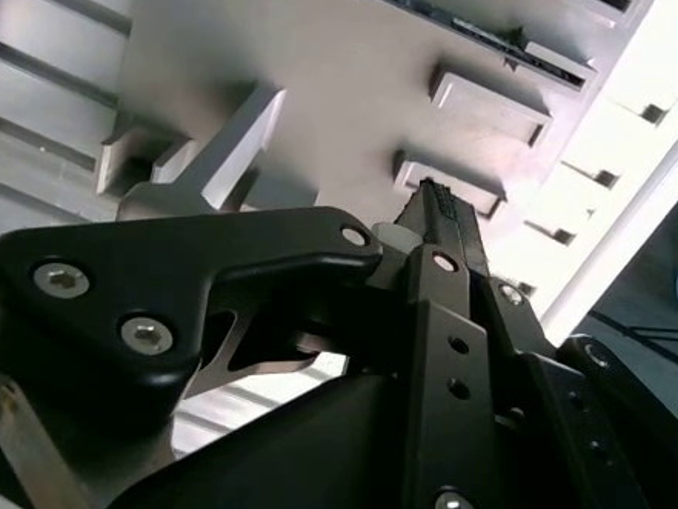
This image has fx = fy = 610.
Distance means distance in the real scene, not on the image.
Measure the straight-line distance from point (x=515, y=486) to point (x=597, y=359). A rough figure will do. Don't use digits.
five centimetres
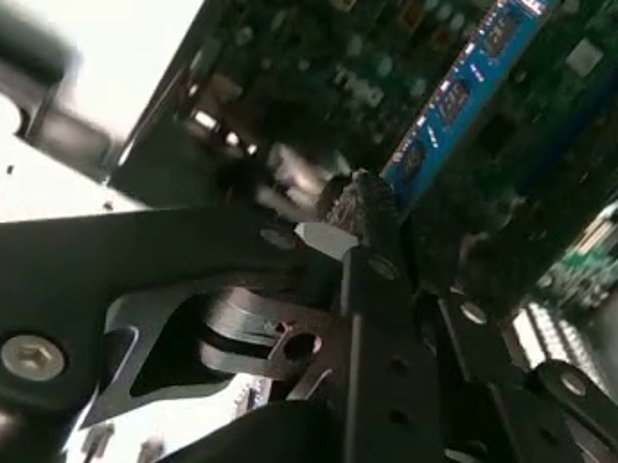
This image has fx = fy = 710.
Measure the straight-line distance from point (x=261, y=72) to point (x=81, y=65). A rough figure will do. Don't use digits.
fifteen centimetres
